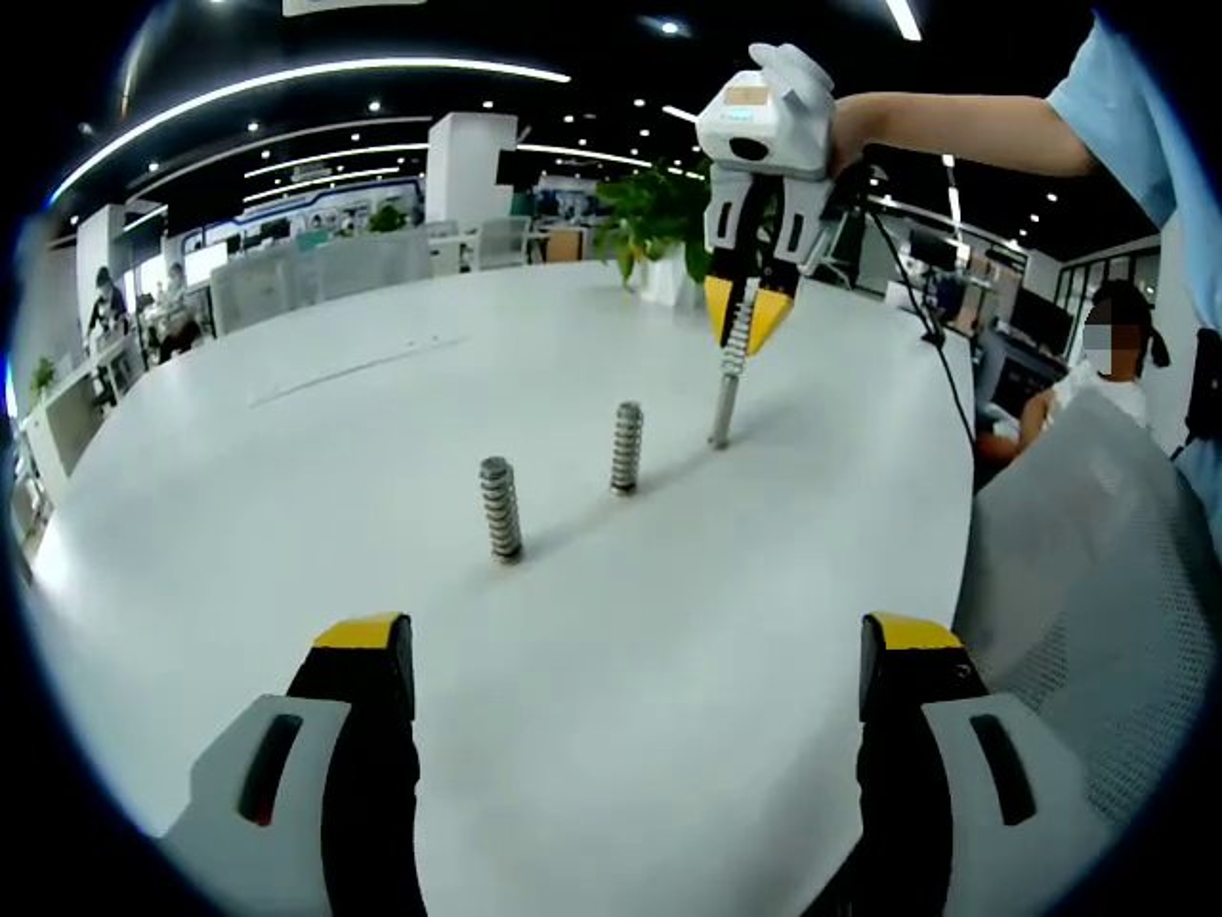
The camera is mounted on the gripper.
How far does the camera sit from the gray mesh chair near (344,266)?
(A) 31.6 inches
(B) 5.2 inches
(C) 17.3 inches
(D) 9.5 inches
A
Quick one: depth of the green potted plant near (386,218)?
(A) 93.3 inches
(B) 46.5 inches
A
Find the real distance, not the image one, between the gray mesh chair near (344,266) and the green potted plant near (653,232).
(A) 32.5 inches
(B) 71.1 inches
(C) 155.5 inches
A
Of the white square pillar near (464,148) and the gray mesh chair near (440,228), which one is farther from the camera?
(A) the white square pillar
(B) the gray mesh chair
A
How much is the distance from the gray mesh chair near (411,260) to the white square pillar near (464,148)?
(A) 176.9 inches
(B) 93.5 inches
A
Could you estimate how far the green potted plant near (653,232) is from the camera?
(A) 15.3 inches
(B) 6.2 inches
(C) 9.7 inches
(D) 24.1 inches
D
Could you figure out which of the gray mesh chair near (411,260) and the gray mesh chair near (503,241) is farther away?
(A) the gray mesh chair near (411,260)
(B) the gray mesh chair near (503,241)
B
